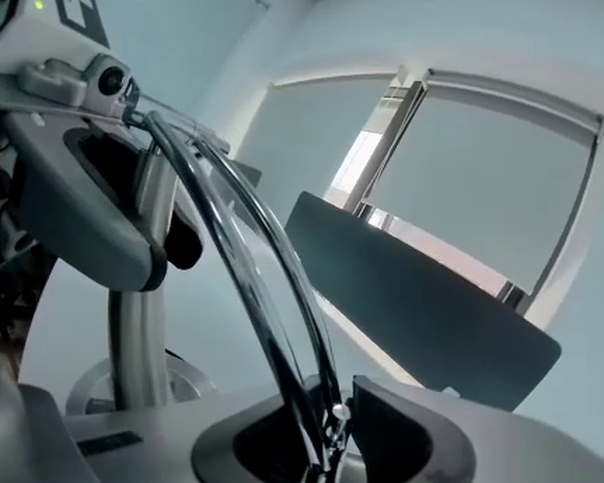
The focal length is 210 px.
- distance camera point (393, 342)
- About 16.3 in from the camera.
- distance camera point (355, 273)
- About 20.8 in from the camera.
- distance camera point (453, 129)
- About 25.9 in from the camera.
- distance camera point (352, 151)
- About 36.4 in from the camera.
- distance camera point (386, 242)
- About 19.0 in from the camera.
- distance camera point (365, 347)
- About 18.0 in from the camera.
